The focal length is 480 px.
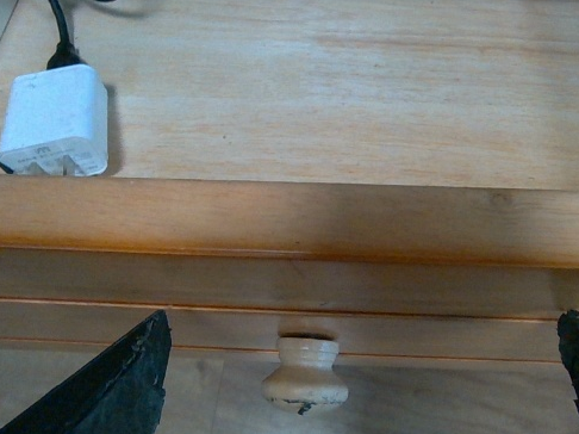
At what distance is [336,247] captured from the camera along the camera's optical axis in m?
0.08

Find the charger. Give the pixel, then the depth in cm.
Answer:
(54, 121), 18.8 cm

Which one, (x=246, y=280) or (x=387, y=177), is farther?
(x=387, y=177)

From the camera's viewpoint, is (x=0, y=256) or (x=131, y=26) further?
(x=131, y=26)

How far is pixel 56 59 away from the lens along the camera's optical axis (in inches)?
8.64

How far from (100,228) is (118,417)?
0.03 metres

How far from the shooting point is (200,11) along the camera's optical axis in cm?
23.9

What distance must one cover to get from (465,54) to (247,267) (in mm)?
185

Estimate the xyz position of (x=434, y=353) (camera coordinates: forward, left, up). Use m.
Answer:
(0.137, -0.043, -0.040)

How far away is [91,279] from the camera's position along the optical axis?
96 millimetres

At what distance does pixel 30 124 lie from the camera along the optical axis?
0.619 ft

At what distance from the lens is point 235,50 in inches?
8.97

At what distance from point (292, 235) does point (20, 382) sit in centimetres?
49.2

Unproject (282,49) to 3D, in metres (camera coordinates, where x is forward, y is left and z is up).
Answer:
(0.227, 0.003, 0.080)

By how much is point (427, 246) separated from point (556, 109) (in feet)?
0.55

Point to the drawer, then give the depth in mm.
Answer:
(318, 222), 81 mm

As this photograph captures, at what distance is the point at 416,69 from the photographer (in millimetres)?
218

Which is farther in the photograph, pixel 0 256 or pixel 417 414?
pixel 417 414

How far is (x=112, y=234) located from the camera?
0.09 m
